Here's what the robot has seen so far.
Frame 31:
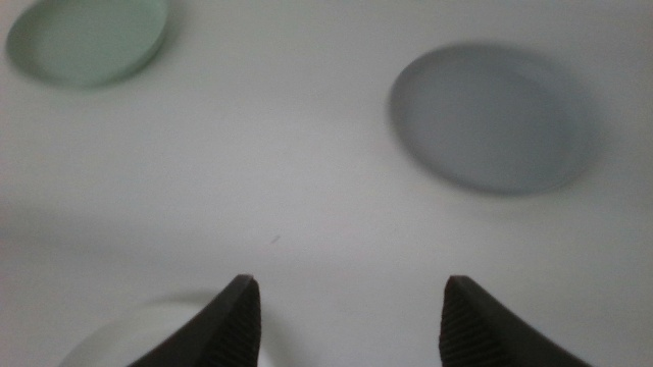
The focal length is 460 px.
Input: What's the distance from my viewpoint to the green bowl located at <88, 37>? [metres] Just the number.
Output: 0.499
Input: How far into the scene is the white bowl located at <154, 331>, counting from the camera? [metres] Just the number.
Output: 0.369
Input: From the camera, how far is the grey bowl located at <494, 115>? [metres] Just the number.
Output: 0.440
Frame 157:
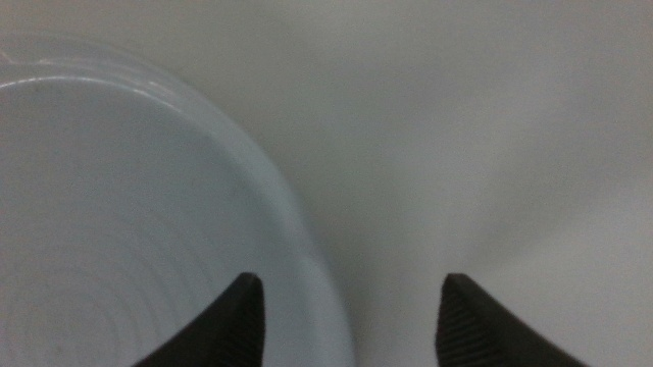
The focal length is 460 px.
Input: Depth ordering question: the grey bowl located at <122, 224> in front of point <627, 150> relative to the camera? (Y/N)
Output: N
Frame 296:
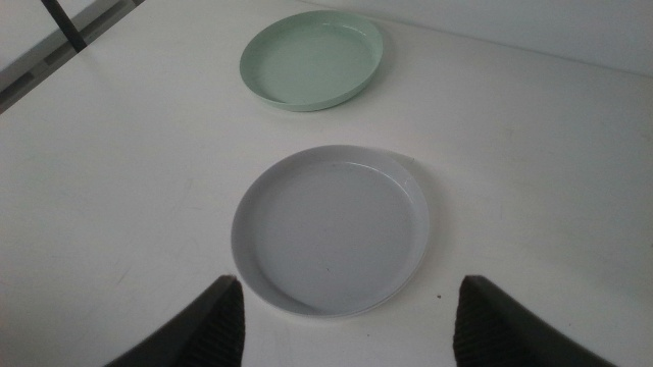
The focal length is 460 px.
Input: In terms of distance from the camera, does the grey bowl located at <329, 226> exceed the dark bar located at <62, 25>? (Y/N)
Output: N
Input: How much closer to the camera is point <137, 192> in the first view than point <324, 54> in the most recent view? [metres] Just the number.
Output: 0.201
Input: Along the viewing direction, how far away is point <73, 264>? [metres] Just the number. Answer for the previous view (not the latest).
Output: 0.166
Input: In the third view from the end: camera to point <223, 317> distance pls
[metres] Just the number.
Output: 0.091
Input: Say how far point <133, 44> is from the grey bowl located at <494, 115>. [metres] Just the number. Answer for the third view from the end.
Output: 0.372
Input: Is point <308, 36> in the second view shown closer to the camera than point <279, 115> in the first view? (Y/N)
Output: Y
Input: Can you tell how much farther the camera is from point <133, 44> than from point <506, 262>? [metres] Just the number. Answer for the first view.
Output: 0.114
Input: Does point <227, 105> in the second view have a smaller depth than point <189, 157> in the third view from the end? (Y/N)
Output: Y
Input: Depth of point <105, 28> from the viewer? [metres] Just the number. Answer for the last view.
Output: 0.811
